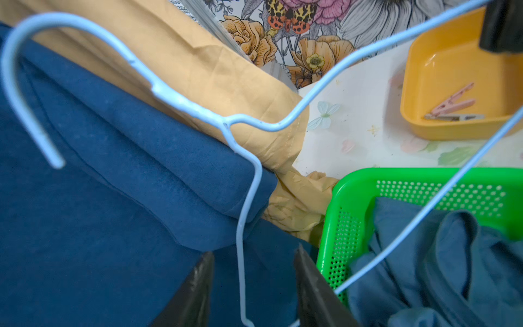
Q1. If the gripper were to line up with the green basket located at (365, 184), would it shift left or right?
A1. right

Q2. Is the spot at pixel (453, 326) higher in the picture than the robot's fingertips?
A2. no

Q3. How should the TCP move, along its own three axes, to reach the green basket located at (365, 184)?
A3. right 0.197 m, down 0.099 m, forward 0.210 m

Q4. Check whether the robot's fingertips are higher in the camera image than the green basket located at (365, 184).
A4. no

